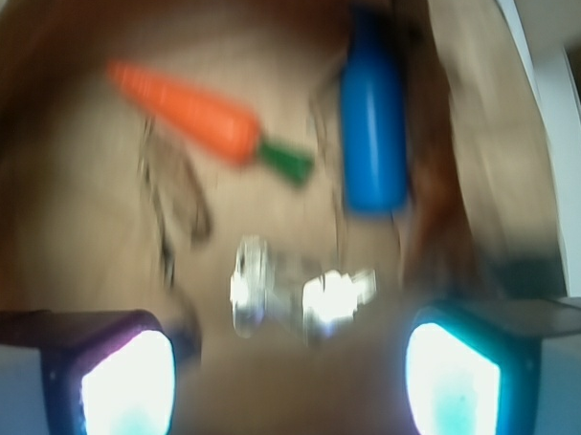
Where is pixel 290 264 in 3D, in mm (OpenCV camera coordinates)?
(0, 28, 189)

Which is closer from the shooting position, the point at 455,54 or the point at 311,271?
the point at 455,54

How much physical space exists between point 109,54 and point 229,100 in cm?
7.8

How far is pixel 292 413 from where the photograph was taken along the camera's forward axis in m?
0.19

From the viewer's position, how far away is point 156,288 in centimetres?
18.6

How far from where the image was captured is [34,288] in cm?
18.2

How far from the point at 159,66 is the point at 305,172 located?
0.361 ft

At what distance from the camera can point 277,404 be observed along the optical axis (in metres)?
0.19

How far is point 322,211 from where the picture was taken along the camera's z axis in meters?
0.19

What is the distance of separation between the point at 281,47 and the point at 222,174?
83 millimetres

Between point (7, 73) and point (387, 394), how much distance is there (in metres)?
0.29

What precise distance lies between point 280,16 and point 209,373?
217 mm

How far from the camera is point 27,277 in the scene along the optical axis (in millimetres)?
182

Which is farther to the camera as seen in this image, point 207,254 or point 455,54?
point 207,254

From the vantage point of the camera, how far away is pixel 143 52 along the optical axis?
0.18m

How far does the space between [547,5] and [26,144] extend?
12.20 inches

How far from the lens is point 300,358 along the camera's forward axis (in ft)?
0.62

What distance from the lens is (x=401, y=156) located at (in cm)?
16.4

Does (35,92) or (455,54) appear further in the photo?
(35,92)

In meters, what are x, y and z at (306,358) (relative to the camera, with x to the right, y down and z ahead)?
(0.010, 0.086, 0.190)

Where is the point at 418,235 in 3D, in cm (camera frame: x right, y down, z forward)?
(7.3, 1.0, 17.9)
